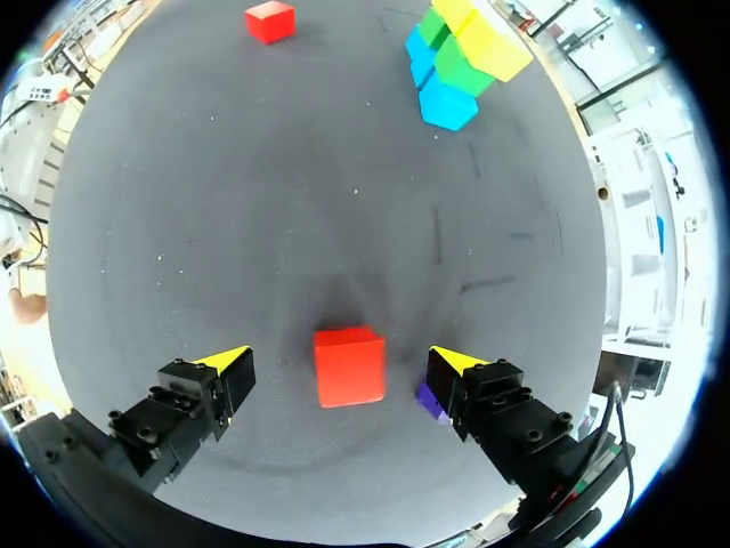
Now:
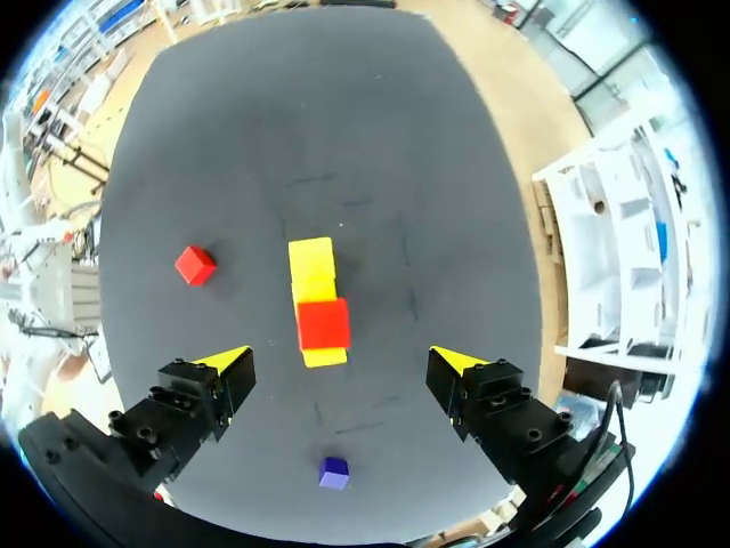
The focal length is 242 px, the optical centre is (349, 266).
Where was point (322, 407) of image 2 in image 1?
[441, 223]
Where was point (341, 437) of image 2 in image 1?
[464, 301]
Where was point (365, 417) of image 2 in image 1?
[496, 259]
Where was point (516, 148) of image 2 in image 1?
hidden
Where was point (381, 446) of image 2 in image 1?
[509, 330]
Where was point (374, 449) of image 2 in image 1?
[501, 334]
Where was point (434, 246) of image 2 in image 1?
[521, 95]
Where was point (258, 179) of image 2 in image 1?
[354, 0]
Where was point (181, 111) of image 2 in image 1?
out of view
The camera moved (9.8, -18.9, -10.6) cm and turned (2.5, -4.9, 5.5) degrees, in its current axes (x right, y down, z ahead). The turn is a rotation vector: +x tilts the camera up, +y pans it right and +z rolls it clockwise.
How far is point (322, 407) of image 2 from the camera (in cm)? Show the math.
Match in image 1: (441, 223)
Lens distortion: too large to triangulate
Estimated depth ≈ 24.4 cm
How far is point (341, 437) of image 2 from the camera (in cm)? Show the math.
Match in image 1: (464, 301)
Lens distortion: too large to triangulate
Estimated depth ≈ 24.1 cm
